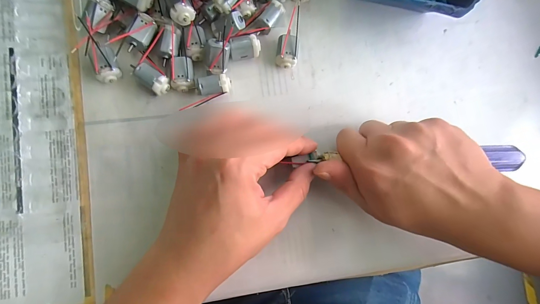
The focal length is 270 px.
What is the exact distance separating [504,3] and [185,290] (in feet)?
1.332

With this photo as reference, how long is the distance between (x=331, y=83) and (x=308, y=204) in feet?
0.381

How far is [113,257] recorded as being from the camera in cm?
22.2

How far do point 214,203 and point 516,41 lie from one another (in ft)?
1.152

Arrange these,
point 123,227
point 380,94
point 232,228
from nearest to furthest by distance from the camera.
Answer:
1. point 232,228
2. point 123,227
3. point 380,94

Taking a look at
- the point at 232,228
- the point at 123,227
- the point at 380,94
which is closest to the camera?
the point at 232,228

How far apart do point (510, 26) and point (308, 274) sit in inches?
12.97

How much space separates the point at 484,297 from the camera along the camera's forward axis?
1.072 metres

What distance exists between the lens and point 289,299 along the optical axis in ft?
1.214

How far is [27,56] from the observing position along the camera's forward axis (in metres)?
0.228

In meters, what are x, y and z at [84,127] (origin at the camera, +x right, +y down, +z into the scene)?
(-0.155, -0.020, 0.228)

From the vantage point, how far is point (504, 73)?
0.282 meters

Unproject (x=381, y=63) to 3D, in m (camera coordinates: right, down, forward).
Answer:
(0.110, -0.087, 0.268)

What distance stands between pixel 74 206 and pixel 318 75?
0.241m

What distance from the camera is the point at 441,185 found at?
0.187 meters

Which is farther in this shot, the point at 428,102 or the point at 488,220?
the point at 428,102

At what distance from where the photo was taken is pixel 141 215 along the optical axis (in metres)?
0.228

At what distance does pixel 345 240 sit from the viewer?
24.6cm

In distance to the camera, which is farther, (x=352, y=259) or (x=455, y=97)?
(x=455, y=97)

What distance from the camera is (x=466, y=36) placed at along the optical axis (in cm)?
28.0

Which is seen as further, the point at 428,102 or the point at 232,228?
the point at 428,102

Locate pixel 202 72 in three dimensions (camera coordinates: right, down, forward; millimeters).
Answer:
(-61, -72, 249)

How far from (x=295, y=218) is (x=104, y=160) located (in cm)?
17.1
